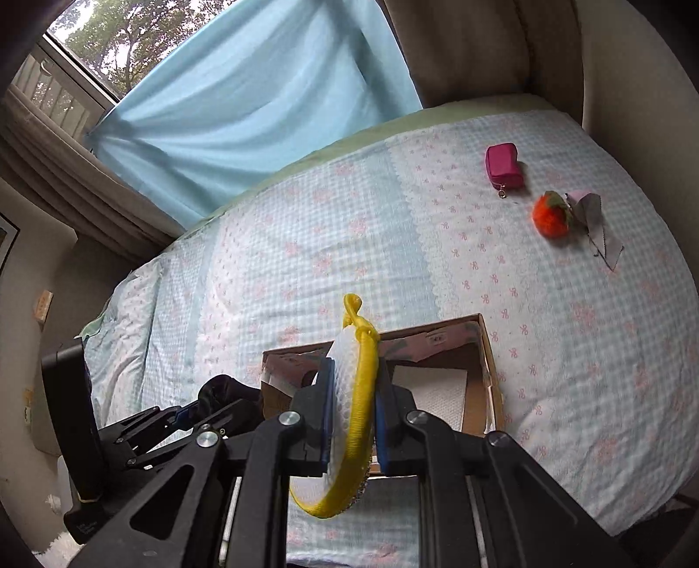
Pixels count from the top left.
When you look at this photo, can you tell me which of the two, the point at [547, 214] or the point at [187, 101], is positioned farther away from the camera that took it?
The point at [187, 101].

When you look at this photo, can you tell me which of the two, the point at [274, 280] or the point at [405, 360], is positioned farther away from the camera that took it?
The point at [274, 280].

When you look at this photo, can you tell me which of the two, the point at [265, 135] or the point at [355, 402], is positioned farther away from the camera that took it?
The point at [265, 135].

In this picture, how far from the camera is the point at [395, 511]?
About 299 mm.

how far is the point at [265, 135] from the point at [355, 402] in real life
About 1090 mm.

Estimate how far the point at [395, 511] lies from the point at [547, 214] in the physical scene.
About 517 mm.

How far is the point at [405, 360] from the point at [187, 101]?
About 1119 mm.

